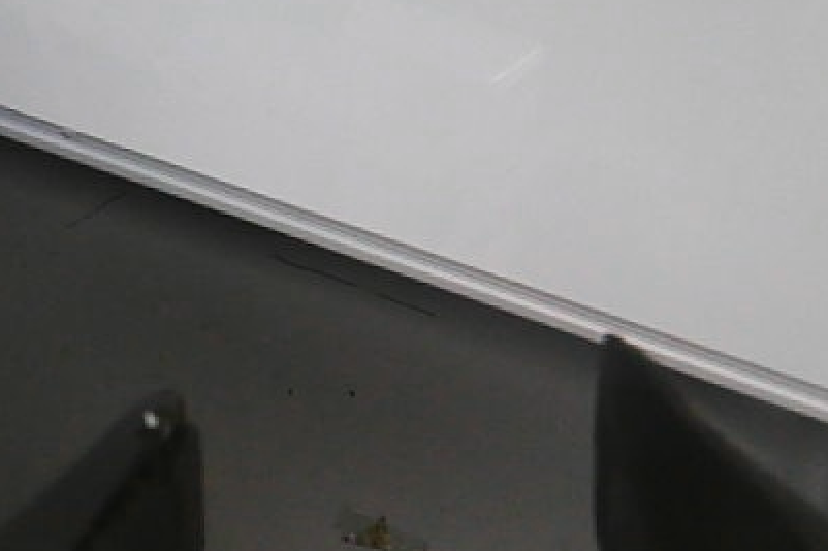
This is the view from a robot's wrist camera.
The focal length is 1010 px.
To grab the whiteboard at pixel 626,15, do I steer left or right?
The answer is right.
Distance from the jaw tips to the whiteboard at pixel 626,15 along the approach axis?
Approximately 0.274 meters.
